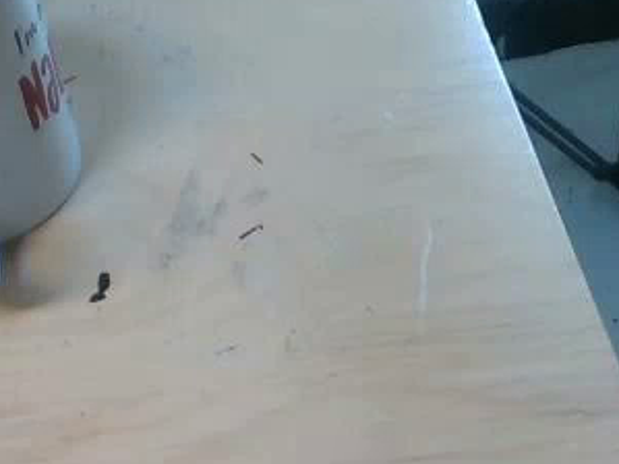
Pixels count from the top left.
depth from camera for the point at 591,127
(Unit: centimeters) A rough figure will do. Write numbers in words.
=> One hundred fifty-nine centimetres.
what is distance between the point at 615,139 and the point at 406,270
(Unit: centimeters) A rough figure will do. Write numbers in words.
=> One hundred nineteen centimetres.
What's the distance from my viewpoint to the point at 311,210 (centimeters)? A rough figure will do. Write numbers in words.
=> Forty-six centimetres.
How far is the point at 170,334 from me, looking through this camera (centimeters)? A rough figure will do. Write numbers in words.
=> Forty-two centimetres.
